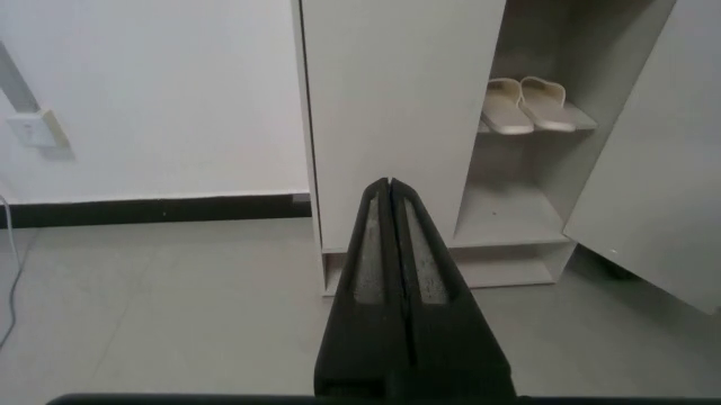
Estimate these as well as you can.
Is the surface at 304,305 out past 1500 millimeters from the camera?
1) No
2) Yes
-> 1)
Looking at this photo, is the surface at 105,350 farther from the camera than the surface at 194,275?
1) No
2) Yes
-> 1)
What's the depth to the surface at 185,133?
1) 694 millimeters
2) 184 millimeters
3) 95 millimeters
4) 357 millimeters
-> 1)
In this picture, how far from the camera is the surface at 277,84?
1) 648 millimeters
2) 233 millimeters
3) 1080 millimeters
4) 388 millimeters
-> 1)
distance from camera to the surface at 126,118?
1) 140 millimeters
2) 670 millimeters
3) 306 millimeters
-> 2)
